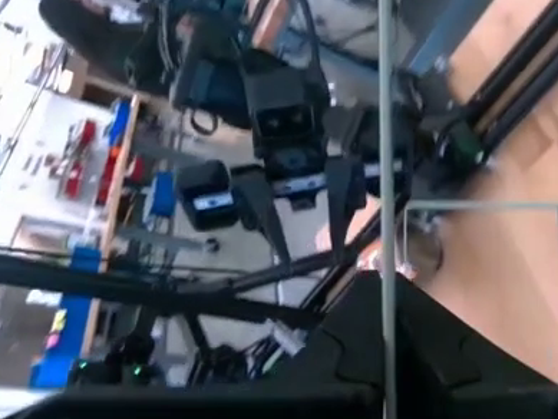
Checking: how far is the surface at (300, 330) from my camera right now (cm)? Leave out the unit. 77.6
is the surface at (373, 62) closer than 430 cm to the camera Yes
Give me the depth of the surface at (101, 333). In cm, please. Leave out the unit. 353.0
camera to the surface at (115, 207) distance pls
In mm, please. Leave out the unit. 4319
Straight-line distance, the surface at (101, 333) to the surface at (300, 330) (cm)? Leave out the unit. 312.2
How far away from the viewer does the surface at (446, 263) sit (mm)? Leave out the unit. 569
